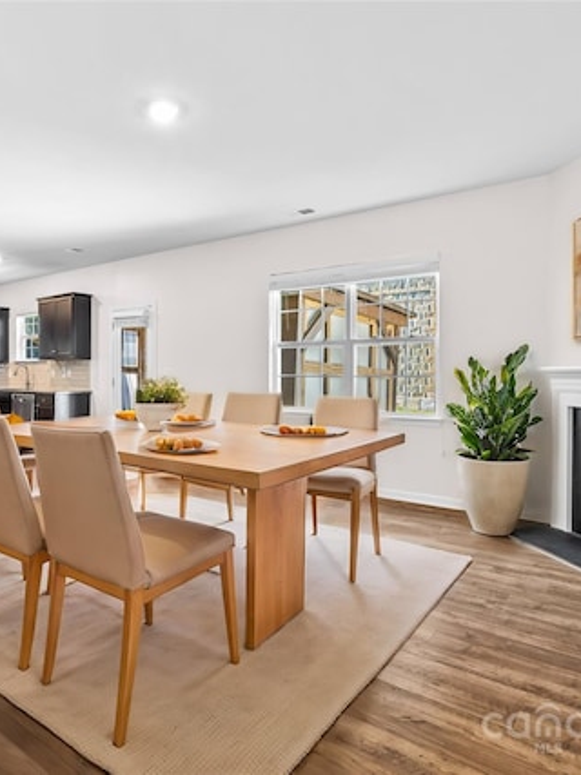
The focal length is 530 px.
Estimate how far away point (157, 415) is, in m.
2.725
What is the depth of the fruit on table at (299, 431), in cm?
258.8
